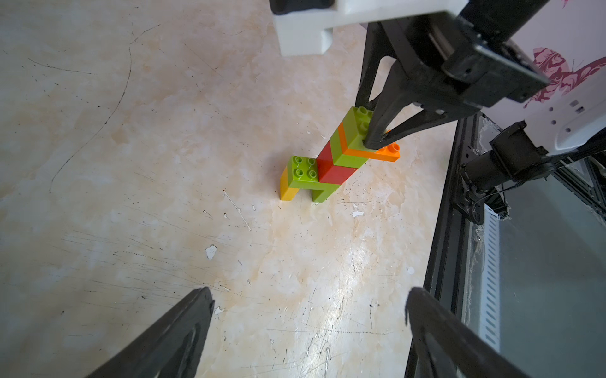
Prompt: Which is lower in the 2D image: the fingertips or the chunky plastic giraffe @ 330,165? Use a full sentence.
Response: In the 2D image, the fingertips appear lower than the chunky plastic giraffe @ 330,165.

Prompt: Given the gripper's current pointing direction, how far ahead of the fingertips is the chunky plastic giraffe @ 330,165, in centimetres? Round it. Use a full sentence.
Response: The fingertips would draw even with the chunky plastic giraffe @ 330,165 after a forward move of 14 centimetres.

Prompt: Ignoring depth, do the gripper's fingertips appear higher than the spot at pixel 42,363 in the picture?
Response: Yes.

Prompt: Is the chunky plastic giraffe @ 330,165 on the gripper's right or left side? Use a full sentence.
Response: To bring the tool in line with the chunky plastic giraffe @ 330,165, nudge it right.

